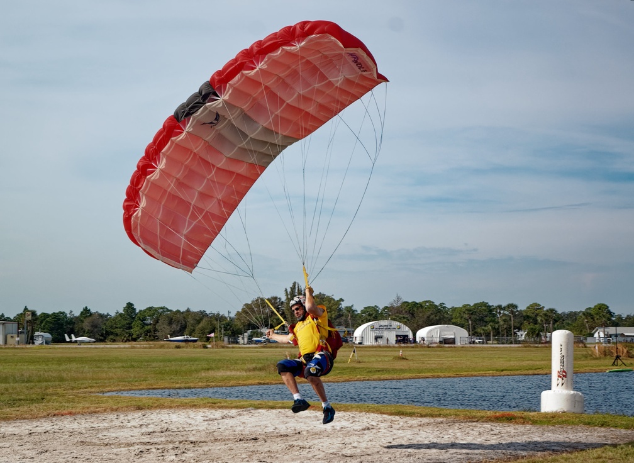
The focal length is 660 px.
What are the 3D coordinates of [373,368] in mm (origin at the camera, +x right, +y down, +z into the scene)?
(2994, 7309, 35062)

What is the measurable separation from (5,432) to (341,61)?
9735 millimetres

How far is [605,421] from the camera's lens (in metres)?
12.3

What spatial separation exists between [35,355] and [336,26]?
54.8 metres

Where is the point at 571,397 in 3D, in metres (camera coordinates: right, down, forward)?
(5.37, 3.50, 13.91)

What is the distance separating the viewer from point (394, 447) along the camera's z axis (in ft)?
33.9

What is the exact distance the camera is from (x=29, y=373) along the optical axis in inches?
1271

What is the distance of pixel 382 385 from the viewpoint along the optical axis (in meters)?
25.8

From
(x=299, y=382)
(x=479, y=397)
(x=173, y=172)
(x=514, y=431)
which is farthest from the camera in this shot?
(x=299, y=382)

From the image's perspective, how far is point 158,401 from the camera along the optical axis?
17.0m

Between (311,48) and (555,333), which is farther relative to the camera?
(555,333)

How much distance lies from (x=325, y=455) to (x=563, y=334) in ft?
23.7

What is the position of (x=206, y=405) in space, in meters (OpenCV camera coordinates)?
(-2.65, 4.17, 15.81)

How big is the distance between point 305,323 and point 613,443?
522 centimetres

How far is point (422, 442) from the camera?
1077 centimetres

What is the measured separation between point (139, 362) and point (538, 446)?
37.2 m

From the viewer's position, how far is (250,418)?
1366 centimetres

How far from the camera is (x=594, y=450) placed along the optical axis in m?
9.80

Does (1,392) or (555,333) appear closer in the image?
(555,333)

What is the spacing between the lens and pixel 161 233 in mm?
14547

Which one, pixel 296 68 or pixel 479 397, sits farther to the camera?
pixel 479 397

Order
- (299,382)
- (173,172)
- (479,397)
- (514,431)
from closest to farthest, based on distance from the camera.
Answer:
(514,431)
(173,172)
(479,397)
(299,382)

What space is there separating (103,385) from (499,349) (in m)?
51.9
